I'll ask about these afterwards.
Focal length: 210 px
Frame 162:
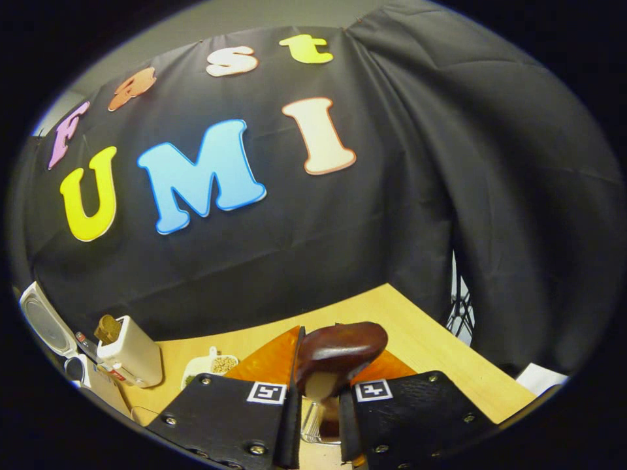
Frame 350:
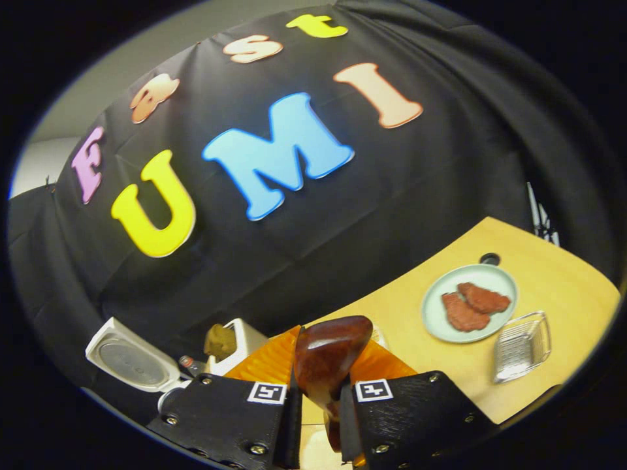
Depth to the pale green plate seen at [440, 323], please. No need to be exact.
32 cm
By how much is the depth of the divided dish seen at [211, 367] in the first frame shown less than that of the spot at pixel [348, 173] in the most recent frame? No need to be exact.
20 cm
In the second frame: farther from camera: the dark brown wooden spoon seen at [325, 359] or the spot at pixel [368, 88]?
the spot at pixel [368, 88]
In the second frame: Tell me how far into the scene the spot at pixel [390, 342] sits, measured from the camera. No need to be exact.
36 cm
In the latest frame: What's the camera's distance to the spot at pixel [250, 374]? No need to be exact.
8 cm
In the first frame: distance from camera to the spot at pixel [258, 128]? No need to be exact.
54 cm
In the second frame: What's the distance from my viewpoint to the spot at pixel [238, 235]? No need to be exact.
57 cm
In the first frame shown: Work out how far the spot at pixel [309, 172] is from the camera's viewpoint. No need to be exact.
59 cm
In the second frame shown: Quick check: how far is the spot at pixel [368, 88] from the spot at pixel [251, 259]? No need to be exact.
70 cm
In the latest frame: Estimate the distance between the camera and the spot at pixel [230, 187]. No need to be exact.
54 cm
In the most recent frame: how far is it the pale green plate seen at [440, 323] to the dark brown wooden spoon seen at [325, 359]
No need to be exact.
38 cm
